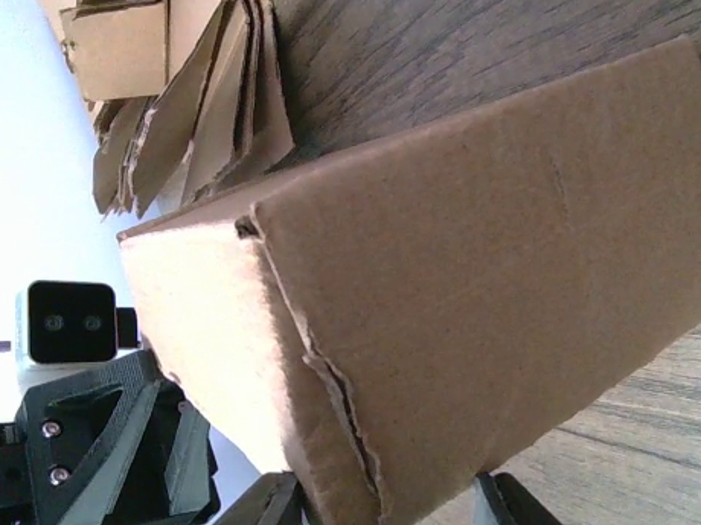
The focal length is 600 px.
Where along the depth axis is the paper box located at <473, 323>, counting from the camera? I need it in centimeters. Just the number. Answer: 8.1
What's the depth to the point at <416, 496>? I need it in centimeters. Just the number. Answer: 7.9
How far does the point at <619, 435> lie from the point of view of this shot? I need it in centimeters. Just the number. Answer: 16.3
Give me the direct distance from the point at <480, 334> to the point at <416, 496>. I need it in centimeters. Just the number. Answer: 2.4
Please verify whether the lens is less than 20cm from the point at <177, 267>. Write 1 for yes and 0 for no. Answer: 1
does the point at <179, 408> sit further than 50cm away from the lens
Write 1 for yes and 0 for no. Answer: 0
